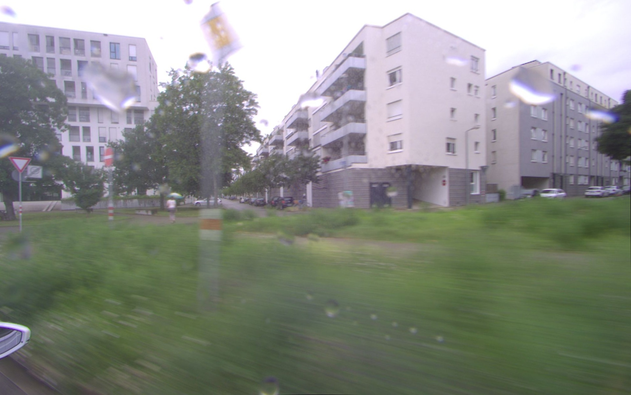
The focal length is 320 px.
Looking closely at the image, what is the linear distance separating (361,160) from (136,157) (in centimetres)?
2350

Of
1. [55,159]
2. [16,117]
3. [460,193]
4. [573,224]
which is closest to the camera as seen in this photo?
[573,224]

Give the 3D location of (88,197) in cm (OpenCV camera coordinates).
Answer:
(-1750, -40, 2488)

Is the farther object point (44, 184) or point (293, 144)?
point (293, 144)

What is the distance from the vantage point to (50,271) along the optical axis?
3.79m

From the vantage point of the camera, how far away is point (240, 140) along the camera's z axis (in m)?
35.5

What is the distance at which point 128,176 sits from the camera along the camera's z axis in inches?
1355

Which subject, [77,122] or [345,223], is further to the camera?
[77,122]

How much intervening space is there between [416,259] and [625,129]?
25.9 meters

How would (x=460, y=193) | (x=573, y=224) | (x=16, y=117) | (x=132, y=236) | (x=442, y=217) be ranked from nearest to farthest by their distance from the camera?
(x=132, y=236) → (x=573, y=224) → (x=442, y=217) → (x=16, y=117) → (x=460, y=193)

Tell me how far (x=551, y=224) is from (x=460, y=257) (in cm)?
556

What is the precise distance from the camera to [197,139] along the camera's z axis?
33940mm

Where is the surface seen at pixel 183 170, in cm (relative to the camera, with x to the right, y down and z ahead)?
(-1409, -337, 3427)

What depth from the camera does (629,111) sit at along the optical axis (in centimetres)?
2205

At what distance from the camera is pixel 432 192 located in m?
32.7

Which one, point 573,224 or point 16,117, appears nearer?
point 573,224

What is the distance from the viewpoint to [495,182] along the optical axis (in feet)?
140

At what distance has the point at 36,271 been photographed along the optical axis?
3.97 m

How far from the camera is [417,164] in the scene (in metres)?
27.6

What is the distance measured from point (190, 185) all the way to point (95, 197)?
1151 cm

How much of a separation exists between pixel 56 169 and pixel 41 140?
233 centimetres

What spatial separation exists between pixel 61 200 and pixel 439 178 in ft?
174

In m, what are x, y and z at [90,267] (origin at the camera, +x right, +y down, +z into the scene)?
(-3.05, 0.84, 4.36)
